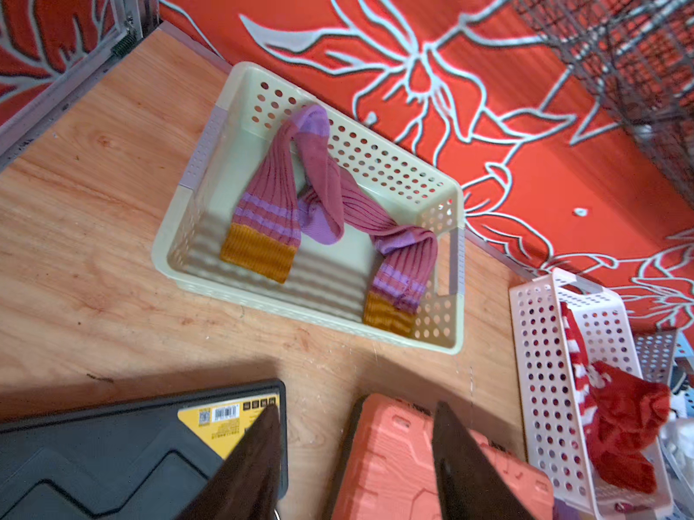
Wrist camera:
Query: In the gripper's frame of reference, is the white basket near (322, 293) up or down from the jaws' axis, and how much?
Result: Down 10.4 centimeters.
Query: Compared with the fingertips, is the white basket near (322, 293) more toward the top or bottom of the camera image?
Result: Top.
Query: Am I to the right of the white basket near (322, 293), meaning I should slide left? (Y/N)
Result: Y.
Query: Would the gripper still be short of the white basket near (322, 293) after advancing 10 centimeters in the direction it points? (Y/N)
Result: Y.
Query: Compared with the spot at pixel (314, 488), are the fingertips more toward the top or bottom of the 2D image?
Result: Top.
